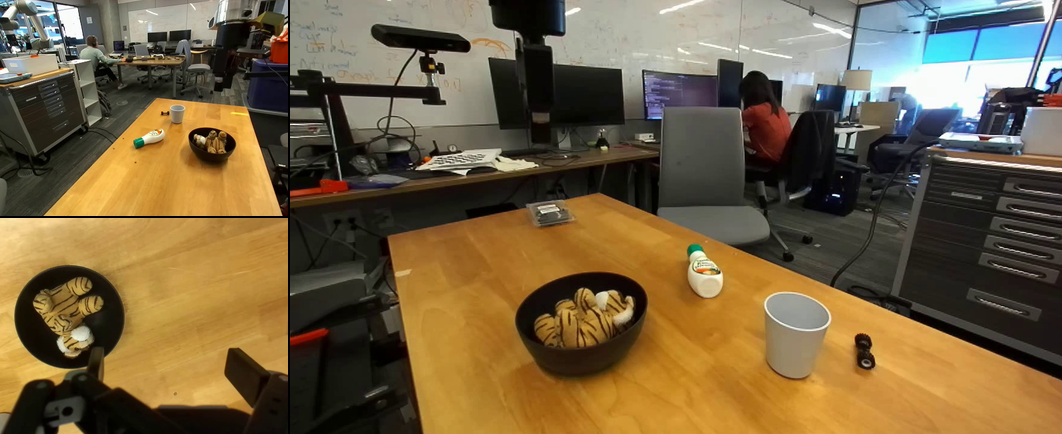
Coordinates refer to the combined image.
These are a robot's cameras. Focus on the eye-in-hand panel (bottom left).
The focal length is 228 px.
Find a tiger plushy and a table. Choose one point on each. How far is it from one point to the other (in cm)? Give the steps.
Tiger plushy: at (63, 307), depth ≈ 37.5 cm
Table: at (185, 295), depth ≈ 45.4 cm
Gap in the image plane ≈ 22.5 cm
Depth gap = 45.4 − 37.5 = 7.9 cm
Total distance = √(gap in the image plane² + depth gap²) = √(22.5² + 7.9²) = 23.8 cm
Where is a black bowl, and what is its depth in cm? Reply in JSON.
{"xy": [111, 324], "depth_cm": 41.1}
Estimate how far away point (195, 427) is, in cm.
8.5
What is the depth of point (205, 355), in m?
0.503
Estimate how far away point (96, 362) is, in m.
0.134
